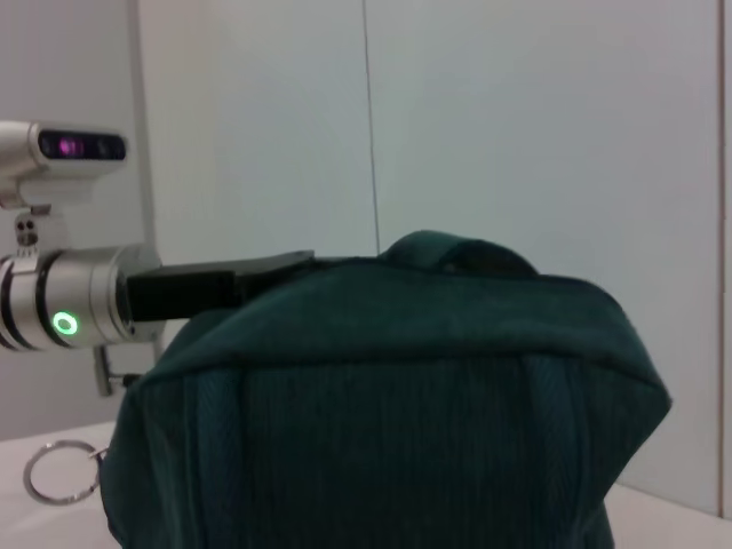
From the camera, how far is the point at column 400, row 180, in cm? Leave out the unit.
66.1
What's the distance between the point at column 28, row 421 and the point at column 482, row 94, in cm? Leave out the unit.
98.0
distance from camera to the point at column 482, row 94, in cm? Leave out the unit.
56.4
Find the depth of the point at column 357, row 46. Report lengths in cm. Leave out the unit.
69.1
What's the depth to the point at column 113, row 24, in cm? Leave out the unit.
120.7
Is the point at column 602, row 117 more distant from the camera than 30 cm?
Yes
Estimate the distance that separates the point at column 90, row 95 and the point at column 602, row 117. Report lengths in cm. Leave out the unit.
98.2
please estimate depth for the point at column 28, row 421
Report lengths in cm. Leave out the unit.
116.8
